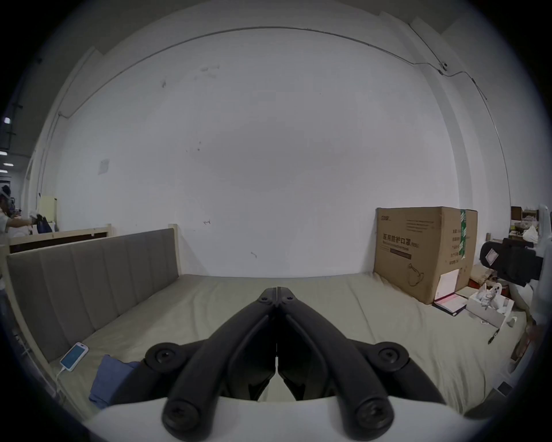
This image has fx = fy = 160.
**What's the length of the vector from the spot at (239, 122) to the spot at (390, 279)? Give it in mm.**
About 1559 millimeters

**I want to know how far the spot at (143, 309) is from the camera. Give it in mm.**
About 543 millimeters

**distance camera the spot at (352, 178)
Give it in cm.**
About 110.3 centimeters

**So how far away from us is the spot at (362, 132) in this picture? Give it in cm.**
About 108.0 centimeters

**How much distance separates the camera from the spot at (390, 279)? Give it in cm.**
About 88.8 centimeters

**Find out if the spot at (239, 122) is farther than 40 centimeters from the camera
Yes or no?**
Yes

